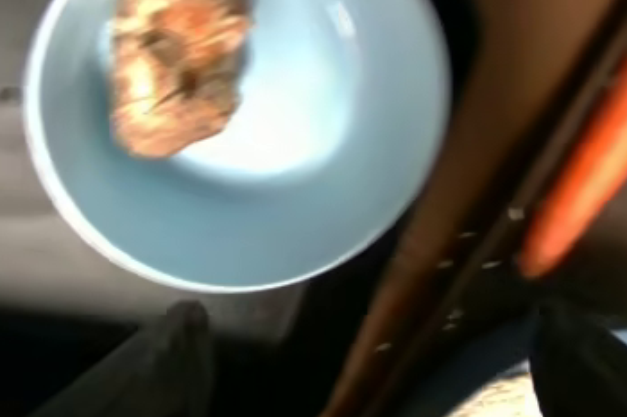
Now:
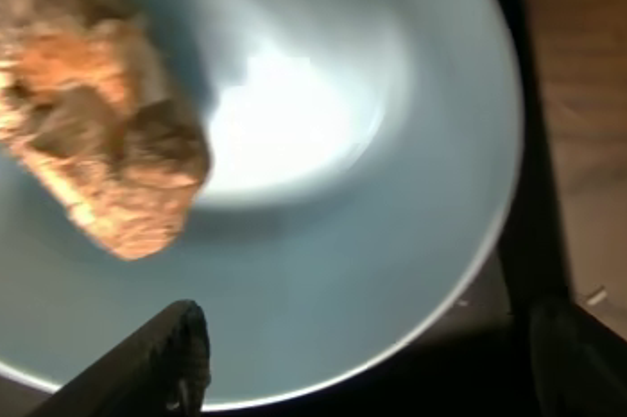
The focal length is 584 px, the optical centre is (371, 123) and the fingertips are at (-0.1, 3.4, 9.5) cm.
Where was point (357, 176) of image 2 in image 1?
[277, 188]
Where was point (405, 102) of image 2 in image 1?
[325, 159]
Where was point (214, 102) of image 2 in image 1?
[239, 96]
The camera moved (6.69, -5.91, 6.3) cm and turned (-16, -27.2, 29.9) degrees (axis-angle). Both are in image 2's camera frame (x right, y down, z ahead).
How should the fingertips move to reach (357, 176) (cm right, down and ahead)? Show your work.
Same point in image 1: (277, 188)
Lens distortion: small
Corrected for the turn = (277, 188) rotated by (16, 27.2, -29.9) degrees = (554, -8)
Parallax in x = 554 - 357 = 197 px
Pixels from centre = 554 - 371 = 183 px
Depth = (focal length · move right - pixels from centre · move ahead) / parallax = (584 · 6.69 - 183 · 6.3) / 197 = (3906.96 - 1152.9) / 197 = 2754.06 / 197 = 14.0 cm
Right of the camera = (x - centre x) · depth / focal length = (357 - 371) · 14.0 / 584 = -0.3 cm
Down from the camera = (y - centre y) · depth / focal length = (176 - 123) · 14.0 / 584 = 1.3 cm
Offset = (right, down, depth) - fingertips = (-0.3, 1.3, 14.0) - (-0.1, 3.4, 9.5) = (-0.2, -2.1, 4.5) cm
Between the fingers? no
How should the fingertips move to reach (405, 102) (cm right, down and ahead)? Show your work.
Same point in image 1: (325, 159)
Lens distortion: small
Corrected for the turn = (325, 159) rotated by (16, 27.2, -29.9) degrees = (587, -63)
Parallax in x = 587 - 405 = 182 px
Pixels from centre = 587 - 371 = 216 px
Depth = (focal length · move right - pixels from centre · move ahead) / parallax = (584 · 6.69 - 216 · 6.3) / 182 = (3906.96 - 1360.8) / 182 = 2546.16 / 182 = 14.0 cm
Right of the camera = (x - centre x) · depth / focal length = (405 - 371) · 14.0 / 584 = 0.8 cm
Down from the camera = (y - centre y) · depth / focal length = (102 - 123) · 14.0 / 584 = -0.5 cm
Offset = (right, down, depth) - fingertips = (0.8, -0.5, 14.0) - (-0.1, 3.4, 9.5) = (0.9, -3.9, 4.5) cm
Between the fingers? no
